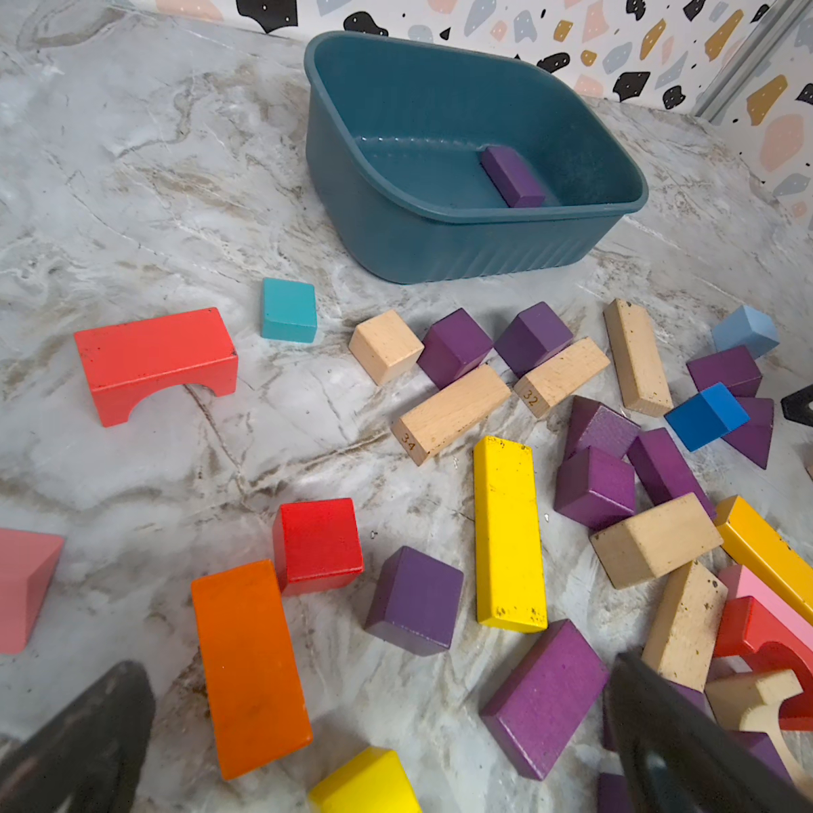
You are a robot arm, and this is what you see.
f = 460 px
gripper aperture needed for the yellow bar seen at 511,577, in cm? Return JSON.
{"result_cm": 3.2}
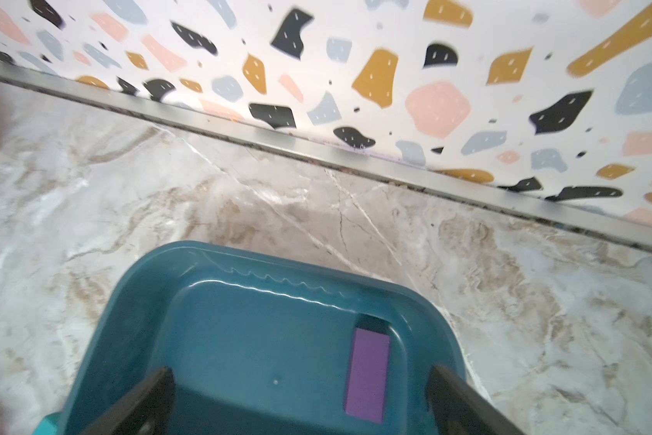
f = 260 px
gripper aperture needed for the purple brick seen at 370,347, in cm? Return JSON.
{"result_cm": 3.0}
